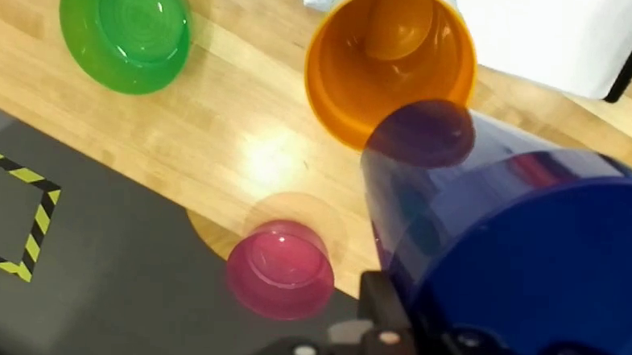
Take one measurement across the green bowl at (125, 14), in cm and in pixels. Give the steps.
True span: about 11.4 cm
Edges: (61, 27), (190, 27)
Span in the image = 190 - 61 = 129 px
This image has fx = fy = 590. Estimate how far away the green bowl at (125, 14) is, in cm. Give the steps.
Distance from the camera = focal length * true span / span in the image = 590 * 11.4 / 129 = 52.1 cm
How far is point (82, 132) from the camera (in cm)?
63.5
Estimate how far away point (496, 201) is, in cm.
14.1
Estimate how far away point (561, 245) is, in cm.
19.4
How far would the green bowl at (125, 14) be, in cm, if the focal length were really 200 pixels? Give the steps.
Distance from the camera = focal length * true span / span in the image = 200 * 11.4 / 129 = 17.7 cm
